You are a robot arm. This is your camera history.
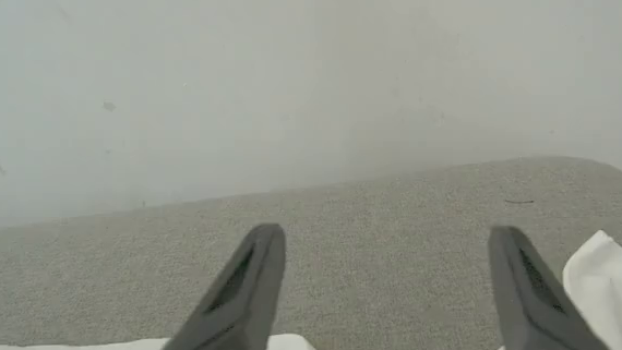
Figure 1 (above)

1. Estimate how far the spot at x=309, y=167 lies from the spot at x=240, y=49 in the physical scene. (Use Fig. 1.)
13.7 cm or so.
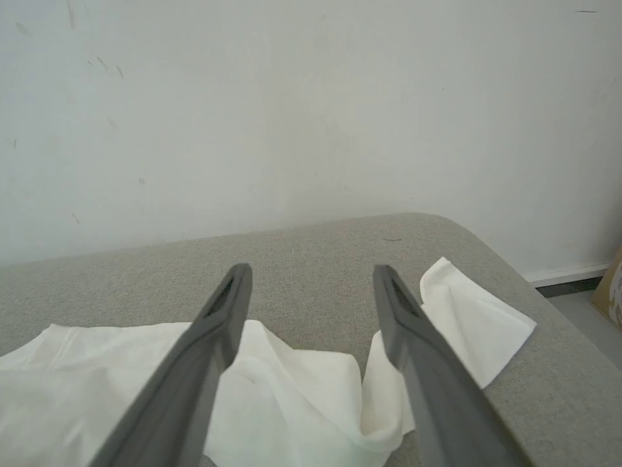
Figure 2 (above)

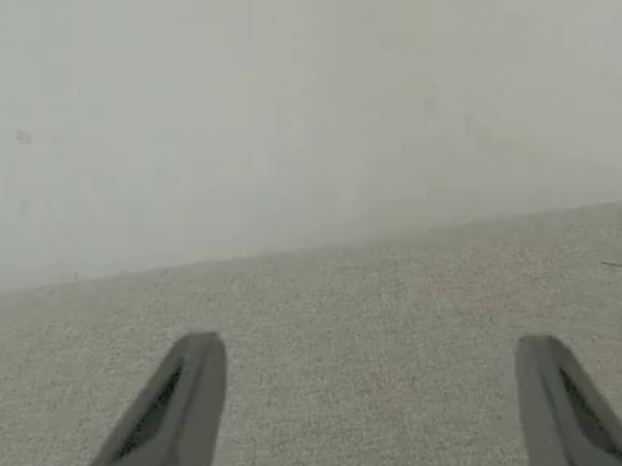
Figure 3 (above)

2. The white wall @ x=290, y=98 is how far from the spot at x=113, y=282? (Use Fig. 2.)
About 31.5 cm, straight-line.
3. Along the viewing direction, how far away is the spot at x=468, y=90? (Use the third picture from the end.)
Around 51.1 cm.
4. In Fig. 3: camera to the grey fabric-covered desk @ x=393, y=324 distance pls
Roughly 33.9 cm.
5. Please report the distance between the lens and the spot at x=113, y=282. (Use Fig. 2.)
Roughly 33.1 cm from the viewpoint.
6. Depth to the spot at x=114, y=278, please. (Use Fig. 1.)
35.1 cm or so.
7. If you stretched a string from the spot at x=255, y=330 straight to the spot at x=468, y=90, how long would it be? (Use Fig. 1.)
That's roughly 46.4 cm.
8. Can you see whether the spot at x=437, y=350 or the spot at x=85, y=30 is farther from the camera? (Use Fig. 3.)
The spot at x=85, y=30, I'd say.
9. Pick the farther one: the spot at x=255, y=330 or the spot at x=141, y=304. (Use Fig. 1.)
It's the spot at x=141, y=304.
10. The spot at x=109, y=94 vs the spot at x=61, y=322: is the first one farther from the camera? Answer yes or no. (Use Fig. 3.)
yes
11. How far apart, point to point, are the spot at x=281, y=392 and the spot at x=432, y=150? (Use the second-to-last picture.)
They're about 44.7 cm apart.
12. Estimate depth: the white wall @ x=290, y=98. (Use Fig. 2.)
I'd say 43.8 cm.
